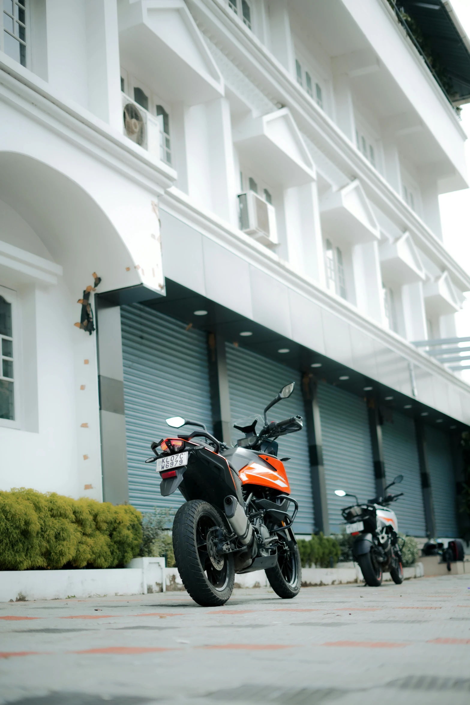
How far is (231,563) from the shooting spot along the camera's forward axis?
543 centimetres

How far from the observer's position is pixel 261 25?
15.7m

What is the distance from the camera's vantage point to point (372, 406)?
19.0m

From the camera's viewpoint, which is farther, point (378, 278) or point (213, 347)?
point (378, 278)

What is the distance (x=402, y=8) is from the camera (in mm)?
23750

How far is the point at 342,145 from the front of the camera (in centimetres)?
1781

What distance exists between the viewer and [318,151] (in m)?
17.3

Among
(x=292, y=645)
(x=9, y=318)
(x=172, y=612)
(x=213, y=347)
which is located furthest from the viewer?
(x=213, y=347)

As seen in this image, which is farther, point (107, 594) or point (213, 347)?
point (213, 347)

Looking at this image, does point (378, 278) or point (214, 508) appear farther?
point (378, 278)

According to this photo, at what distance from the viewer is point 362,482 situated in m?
17.9

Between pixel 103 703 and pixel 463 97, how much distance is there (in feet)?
99.9

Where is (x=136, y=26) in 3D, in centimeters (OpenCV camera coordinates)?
(-140, -462, 1053)

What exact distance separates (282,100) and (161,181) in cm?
670

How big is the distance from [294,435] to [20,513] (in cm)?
884

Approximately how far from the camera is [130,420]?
33.1 ft

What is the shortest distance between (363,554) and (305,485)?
210 inches

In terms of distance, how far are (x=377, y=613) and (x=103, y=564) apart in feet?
13.1

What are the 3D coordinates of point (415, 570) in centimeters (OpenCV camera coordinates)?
(367, 443, 1512)

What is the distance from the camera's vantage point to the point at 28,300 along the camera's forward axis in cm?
869

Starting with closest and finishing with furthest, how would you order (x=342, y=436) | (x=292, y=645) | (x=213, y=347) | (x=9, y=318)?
(x=292, y=645), (x=9, y=318), (x=213, y=347), (x=342, y=436)

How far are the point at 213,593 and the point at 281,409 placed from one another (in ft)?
31.1

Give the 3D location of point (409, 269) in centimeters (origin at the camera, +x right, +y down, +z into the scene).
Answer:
(516, -245, 2192)
